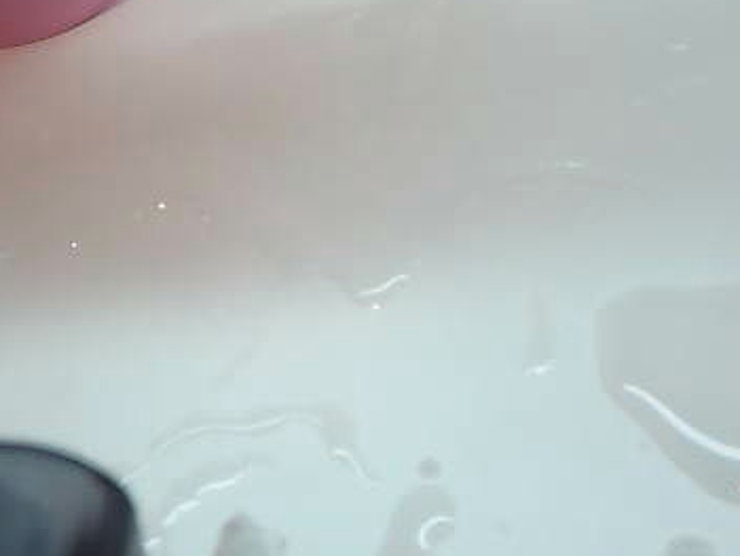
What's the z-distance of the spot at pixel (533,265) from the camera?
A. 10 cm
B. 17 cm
B
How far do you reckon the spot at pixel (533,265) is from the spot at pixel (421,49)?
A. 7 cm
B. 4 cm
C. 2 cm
A
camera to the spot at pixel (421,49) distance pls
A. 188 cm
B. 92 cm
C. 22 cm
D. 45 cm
C
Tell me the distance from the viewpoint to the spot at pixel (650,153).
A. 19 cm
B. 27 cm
A
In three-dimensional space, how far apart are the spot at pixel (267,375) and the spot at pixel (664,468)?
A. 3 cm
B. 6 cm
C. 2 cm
B
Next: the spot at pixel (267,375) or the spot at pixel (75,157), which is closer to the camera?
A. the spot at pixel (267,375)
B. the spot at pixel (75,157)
A
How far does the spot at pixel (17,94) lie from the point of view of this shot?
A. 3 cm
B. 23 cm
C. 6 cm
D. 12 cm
B
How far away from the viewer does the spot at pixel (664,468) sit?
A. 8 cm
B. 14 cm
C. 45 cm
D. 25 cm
B
